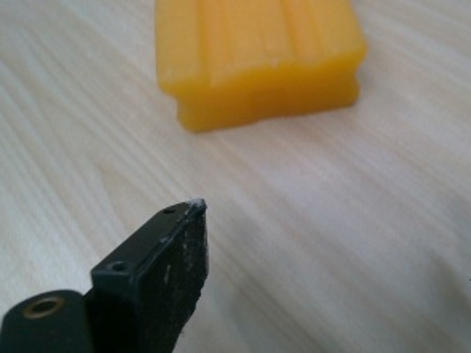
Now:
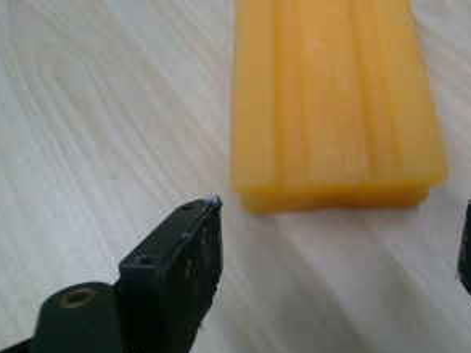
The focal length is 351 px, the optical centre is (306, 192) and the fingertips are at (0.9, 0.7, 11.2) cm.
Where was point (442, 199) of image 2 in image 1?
[381, 98]
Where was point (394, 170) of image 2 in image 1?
[315, 48]
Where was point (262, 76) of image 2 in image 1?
out of view
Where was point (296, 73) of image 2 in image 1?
out of view
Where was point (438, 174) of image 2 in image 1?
[357, 49]
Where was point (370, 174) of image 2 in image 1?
[291, 53]
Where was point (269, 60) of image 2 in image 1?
out of view
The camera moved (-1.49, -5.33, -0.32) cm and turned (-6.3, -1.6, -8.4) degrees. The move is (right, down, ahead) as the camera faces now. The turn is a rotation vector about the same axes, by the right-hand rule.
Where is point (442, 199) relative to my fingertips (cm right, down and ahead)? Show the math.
Same point in image 1: (381, 98)
Lens distortion: small
With the camera's turn undone = (381, 98) rotated by (6.3, 1.6, 8.4) degrees = (411, 68)
Parallax in y = 68 - 199 = -131 px
Pixels from centre = 68 - 192 = -124 px
Depth = (focal length * move down - pixels from centre * move ahead) / parallax = (351 * (-5.33) - (-124) * (-0.32)) / (-131) = (-1870.83 - 39.68) / (-131) = -1910.51 / (-131) = 14.6 cm
Right of the camera = (x - centre x) * depth / focal length = (442 - 306) * 14.6 / 351 = 5.7 cm
Down from the camera = (y - centre y) * depth / focal length = (199 - 192) * 14.6 / 351 = 0.3 cm
Offset = (right, down, depth) - fingertips = (5.7, 0.3, 14.6) - (0.9, 0.7, 11.2) = (4.8, -0.4, 3.4) cm
Between the fingers? no
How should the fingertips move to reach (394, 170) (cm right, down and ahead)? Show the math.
Same point in image 1: (315, 48)
Lens distortion: small
With the camera's turn undone = (315, 48) rotated by (6.3, 1.6, 8.4) degrees = (351, 4)
Parallax in y = 4 - 170 = -166 px
Pixels from centre = 4 - 192 = -188 px
Depth = (focal length * move down - pixels from centre * move ahead) / parallax = (351 * (-5.33) - (-188) * (-0.32)) / (-166) = (-1870.83 - 60.16) / (-166) = -1930.99 / (-166) = 11.6 cm
Right of the camera = (x - centre x) * depth / focal length = (394 - 306) * 11.6 / 351 = 2.9 cm
Down from the camera = (y - centre y) * depth / focal length = (170 - 192) * 11.6 / 351 = -0.7 cm
Offset = (right, down, depth) - fingertips = (2.9, -0.7, 11.6) - (0.9, 0.7, 11.2) = (2.0, -1.4, 0.4) cm
Between the fingers? maybe
